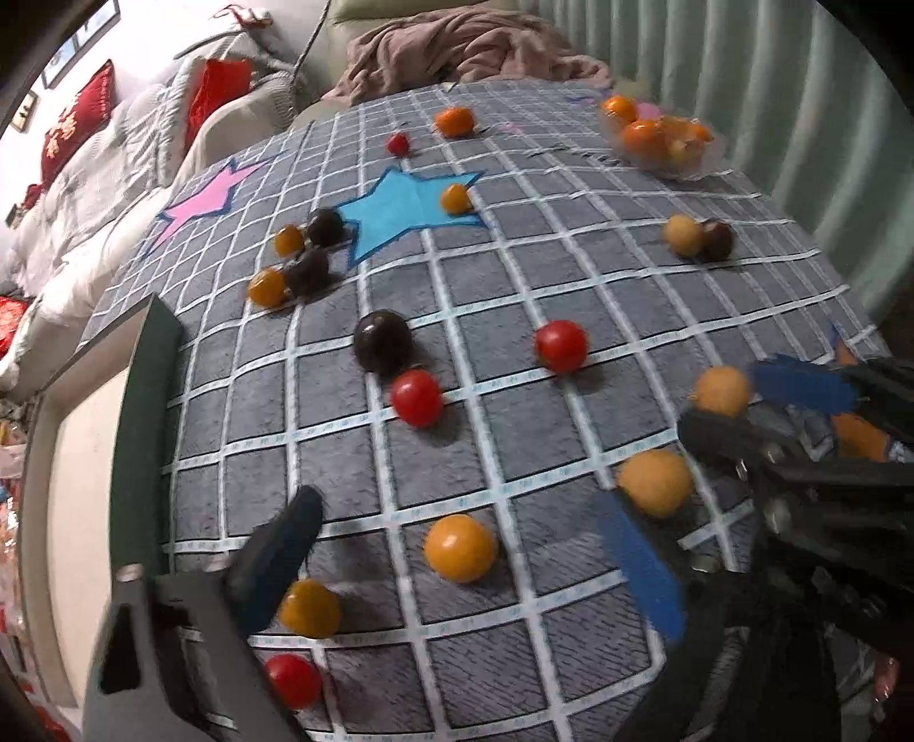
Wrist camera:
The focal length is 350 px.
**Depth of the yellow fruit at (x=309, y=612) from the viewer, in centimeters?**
8.8 cm or so.

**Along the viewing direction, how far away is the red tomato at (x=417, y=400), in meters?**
The camera is 0.125 m from the red tomato at (x=417, y=400).

